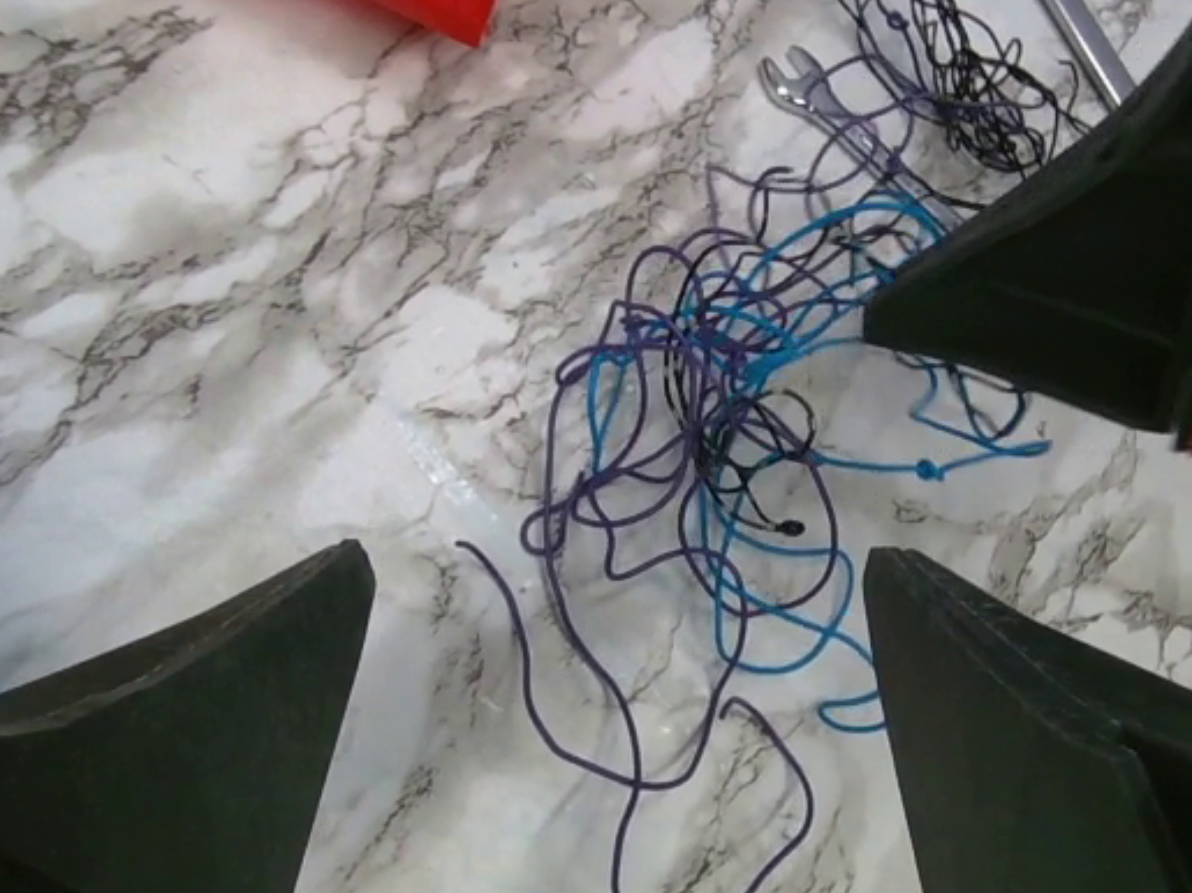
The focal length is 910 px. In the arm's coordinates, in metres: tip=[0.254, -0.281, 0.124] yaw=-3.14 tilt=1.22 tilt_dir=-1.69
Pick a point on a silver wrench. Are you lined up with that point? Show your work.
Silver wrench: at (806, 96)
Where the gripper would land if lowered vertically: (509, 650)
Gap right in the image ≈ 0.095 m
Gap up in the image ≈ 0.202 m
Image right, in the arm's axes = (cos(yaw), sin(yaw)) = (cos(-3.14), sin(-3.14)) = (-1.000, -0.002)
Image up, in the arm's axes = (-sin(yaw), cos(yaw)) = (0.002, -1.000)
Move = gap right × image right + gap up × image up = 0.095 × (-1.000, -0.002) + 0.202 × (0.002, -1.000) = (-0.095, -0.202) m
New position = tip + move = (0.254, -0.281) + (-0.095, -0.202) = (0.159, -0.483) m
Length of the move = √((-0.095)² + (-0.202)²) = 0.223 m
Lined up (within 0.02 m)? 0.223 ≥ 0.02, so no
